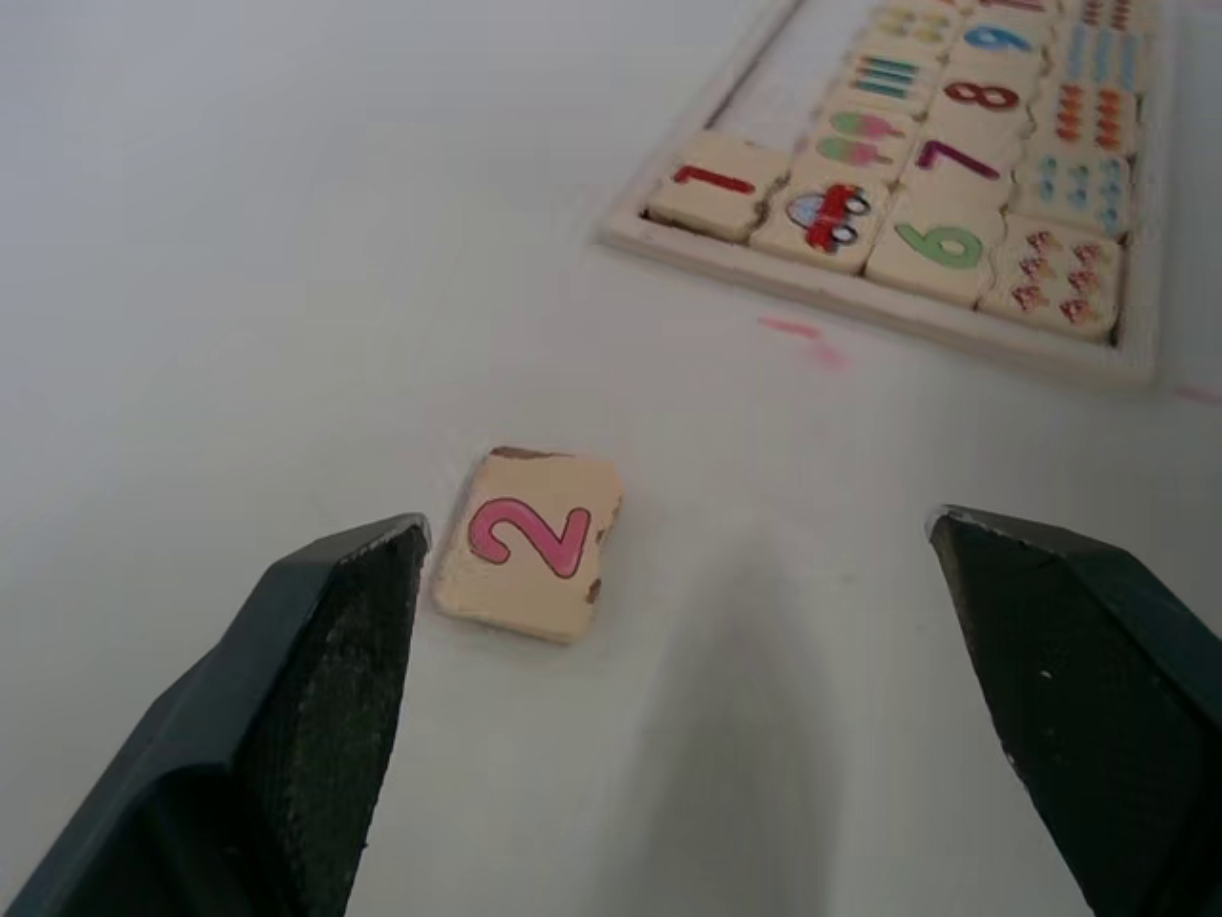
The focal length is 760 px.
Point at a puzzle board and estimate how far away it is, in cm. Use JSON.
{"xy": [940, 170], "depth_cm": 20.0}
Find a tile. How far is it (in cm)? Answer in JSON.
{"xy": [520, 564], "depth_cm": 13.3}
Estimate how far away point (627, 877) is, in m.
0.10
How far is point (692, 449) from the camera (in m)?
0.15
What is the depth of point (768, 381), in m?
0.16
